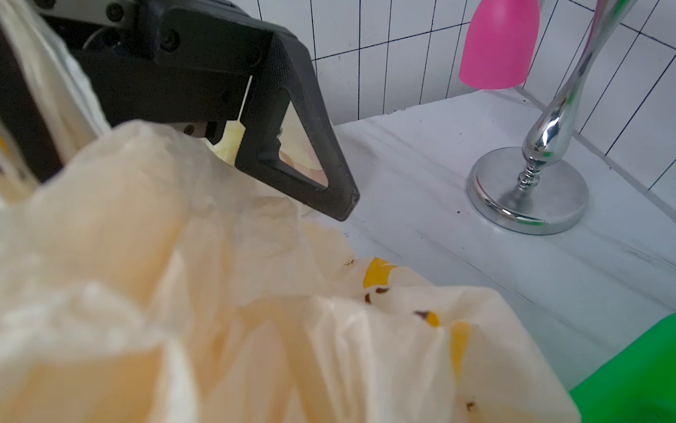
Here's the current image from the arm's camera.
* **viewer distance to the point at 632,156:** 52.0 centimeters.
* **the point at 531,245 camera distance:** 43.1 centimeters.
* **more distant of the point at 332,404 / the point at 607,155:** The point at 607,155.
* **lens-to-point at 516,214 distance:** 44.4 centimeters.
* **estimated depth of the point at 534,241:** 43.4 centimeters.
* **d(the point at 605,265, the point at 516,214):** 10.8 centimeters.
* **camera-to-point at 605,265 distance:** 40.8 centimeters.
